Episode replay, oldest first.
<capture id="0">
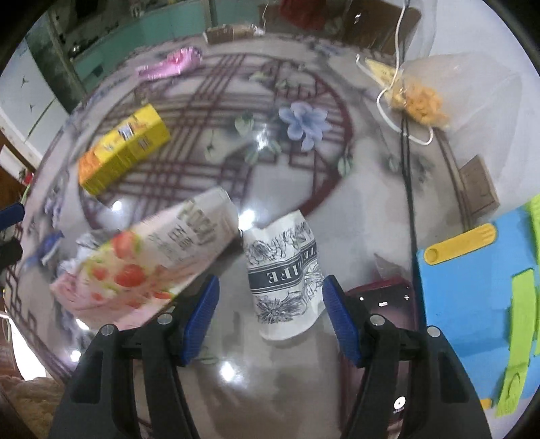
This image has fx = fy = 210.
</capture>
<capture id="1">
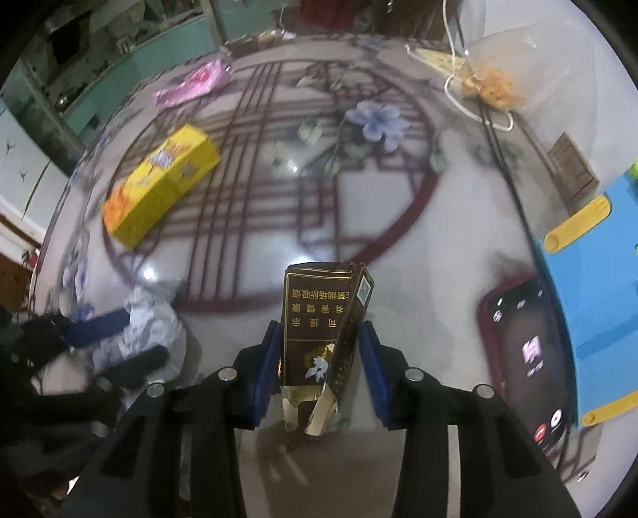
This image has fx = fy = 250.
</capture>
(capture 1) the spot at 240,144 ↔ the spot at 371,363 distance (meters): 0.25
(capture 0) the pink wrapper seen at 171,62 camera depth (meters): 0.27
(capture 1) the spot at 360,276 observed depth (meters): 0.12
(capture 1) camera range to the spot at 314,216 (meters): 0.19
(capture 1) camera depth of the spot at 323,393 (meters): 0.11
